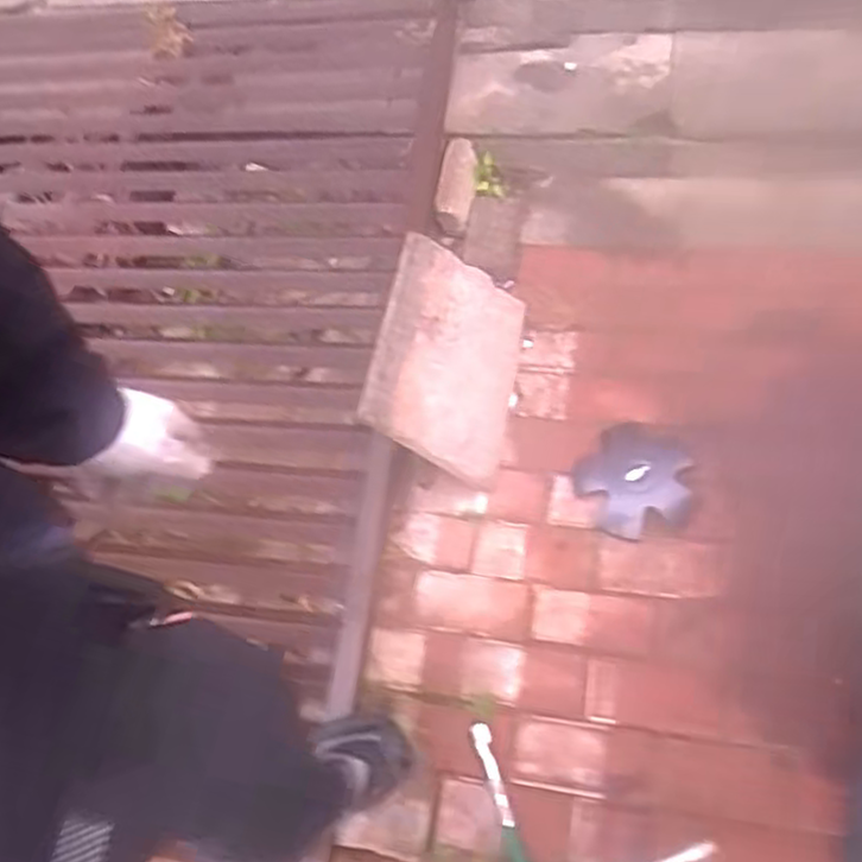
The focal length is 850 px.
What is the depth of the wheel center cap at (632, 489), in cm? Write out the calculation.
Edges: (570, 478), (691, 478)
Physical size ≈ 20.7 cm
Apparent size = 691 - 570 = 121 px
Depth = focal length × physical size / apparent size = 850 × 20.7 / 121 = 145.4 cm
